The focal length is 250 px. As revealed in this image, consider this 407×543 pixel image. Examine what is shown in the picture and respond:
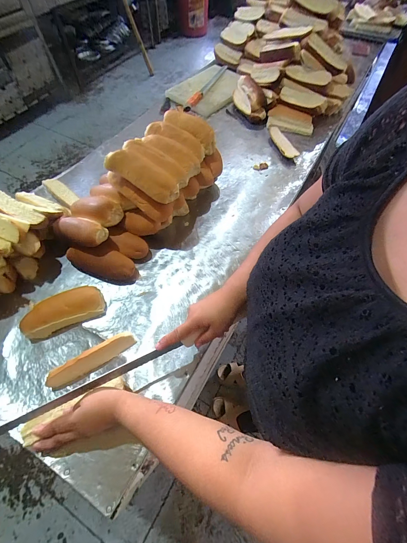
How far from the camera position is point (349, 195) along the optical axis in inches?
8.59

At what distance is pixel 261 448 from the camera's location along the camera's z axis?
0.245 meters

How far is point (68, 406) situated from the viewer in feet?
1.238

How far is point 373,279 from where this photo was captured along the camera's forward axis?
0.573ft

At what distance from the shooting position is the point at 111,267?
1.687 feet

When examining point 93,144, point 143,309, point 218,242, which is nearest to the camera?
point 143,309

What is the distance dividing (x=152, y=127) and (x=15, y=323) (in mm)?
517

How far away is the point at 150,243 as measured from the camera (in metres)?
0.633

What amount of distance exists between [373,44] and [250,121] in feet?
3.017

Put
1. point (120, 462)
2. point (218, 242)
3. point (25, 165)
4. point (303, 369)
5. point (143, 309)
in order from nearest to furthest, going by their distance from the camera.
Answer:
point (303, 369) → point (120, 462) → point (143, 309) → point (218, 242) → point (25, 165)

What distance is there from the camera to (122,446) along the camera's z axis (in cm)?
38.8

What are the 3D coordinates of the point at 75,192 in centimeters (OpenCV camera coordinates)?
(-35.5, -21.9, 68.3)

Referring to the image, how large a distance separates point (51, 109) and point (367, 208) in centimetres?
279.0

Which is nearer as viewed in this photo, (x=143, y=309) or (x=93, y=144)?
(x=143, y=309)

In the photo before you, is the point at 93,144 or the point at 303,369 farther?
the point at 93,144

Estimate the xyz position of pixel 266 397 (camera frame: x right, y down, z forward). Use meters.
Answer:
(0.058, 0.115, 0.224)

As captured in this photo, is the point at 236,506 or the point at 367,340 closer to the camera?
the point at 367,340

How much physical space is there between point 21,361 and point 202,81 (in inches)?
42.18

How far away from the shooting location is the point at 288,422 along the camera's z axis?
0.657 feet

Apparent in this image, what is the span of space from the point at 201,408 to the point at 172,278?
2.818 ft

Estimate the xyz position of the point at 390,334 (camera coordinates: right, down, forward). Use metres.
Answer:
(0.115, 0.039, 0.151)

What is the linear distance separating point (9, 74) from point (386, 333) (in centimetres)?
273.7

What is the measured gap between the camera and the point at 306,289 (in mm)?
221
